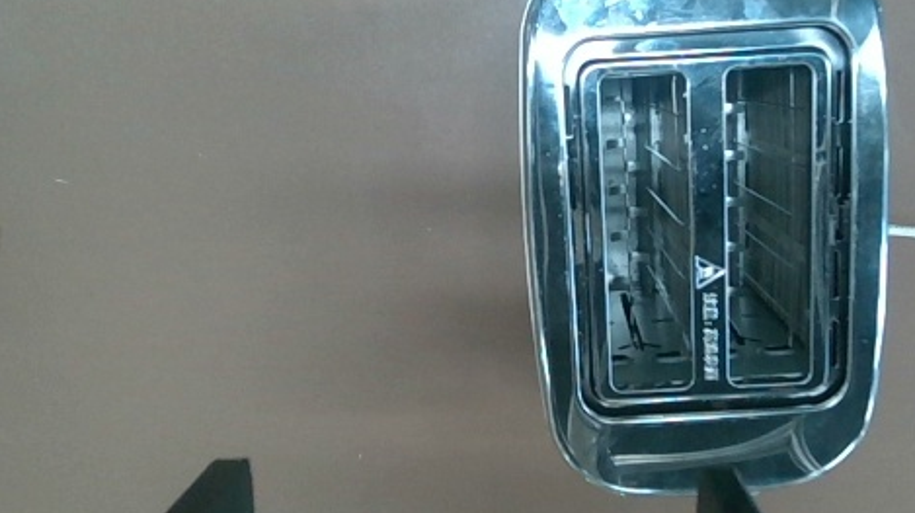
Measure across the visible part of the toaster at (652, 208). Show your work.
Actual size ~ 15.4 cm
Opposite edges: (525, 212), (886, 203)
Size in pixels = sqrt((886 - 525)**2 + (212 - 203)**2) = 361 px
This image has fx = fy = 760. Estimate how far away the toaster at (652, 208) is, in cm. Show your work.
Distance = focal length * actual size / size in pixels = 760 * 15.4 / 361 = 32.4 cm
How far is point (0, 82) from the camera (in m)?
0.498
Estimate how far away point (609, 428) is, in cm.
33.8
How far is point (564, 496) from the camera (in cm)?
54.3
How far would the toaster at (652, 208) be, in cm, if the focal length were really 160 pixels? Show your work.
Distance = focal length * actual size / size in pixels = 160 * 15.4 / 361 = 6.8 cm
